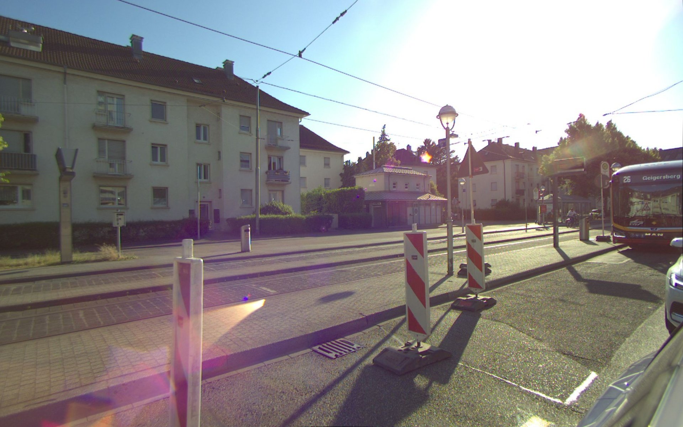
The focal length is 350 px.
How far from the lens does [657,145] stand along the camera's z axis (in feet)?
217

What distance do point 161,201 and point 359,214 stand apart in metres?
15.5

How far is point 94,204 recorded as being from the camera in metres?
22.0

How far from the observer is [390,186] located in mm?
36428

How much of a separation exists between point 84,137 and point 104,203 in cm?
600

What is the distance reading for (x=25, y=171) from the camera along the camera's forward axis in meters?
19.3

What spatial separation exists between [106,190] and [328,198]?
18.1 metres

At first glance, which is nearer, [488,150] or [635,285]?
[635,285]

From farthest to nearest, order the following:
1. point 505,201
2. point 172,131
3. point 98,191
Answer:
point 505,201 → point 172,131 → point 98,191

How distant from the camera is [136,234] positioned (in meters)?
19.9

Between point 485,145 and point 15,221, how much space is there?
67.2 metres

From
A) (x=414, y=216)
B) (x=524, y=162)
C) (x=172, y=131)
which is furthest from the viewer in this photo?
(x=524, y=162)

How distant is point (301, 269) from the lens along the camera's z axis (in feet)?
31.8

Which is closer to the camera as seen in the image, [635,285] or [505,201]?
[635,285]

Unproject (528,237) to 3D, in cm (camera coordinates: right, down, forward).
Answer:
(1029, 145, 1896)

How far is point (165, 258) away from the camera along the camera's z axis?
1214 cm

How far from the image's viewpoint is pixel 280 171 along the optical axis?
29.7m

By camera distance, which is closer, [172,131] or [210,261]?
[210,261]

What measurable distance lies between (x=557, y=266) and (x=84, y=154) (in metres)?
25.1

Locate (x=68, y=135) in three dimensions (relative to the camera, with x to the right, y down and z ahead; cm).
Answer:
(-1610, -425, 2116)

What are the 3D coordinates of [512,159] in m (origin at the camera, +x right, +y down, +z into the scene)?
(29.93, -8.09, 60.23)

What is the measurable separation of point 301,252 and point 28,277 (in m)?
8.28

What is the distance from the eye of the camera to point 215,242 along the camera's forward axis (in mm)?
20020
